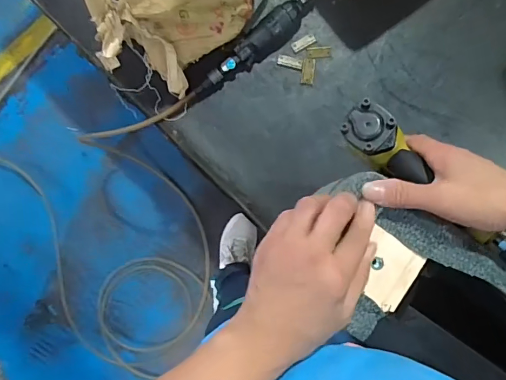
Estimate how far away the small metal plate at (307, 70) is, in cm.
86.5
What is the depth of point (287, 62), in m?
0.861
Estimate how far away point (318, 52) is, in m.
0.856
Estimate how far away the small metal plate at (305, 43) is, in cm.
86.8
